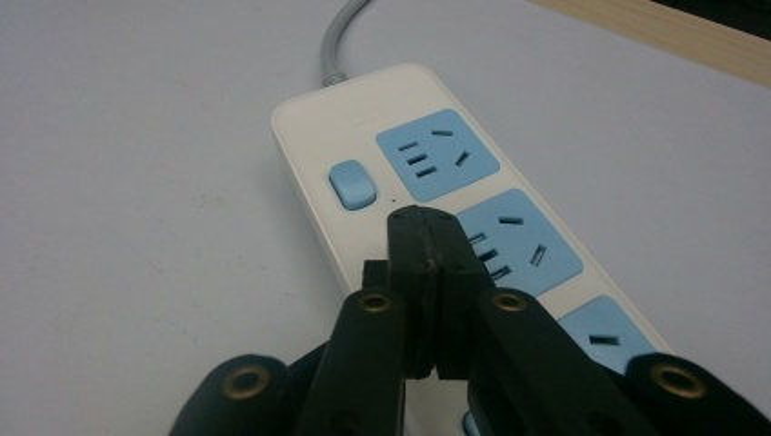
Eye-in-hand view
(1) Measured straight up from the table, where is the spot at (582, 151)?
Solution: Roughly 0.0 cm
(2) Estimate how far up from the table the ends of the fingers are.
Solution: Roughly 3.6 cm
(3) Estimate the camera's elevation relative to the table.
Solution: Roughly 13.5 cm
